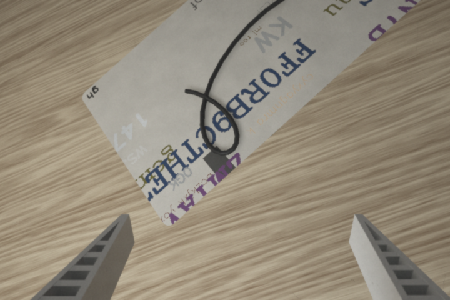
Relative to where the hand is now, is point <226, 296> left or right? left
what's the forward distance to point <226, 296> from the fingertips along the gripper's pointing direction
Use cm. 10.9
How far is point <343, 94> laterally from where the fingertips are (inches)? right 4.2
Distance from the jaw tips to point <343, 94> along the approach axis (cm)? 22.5
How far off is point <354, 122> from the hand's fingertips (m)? 0.232
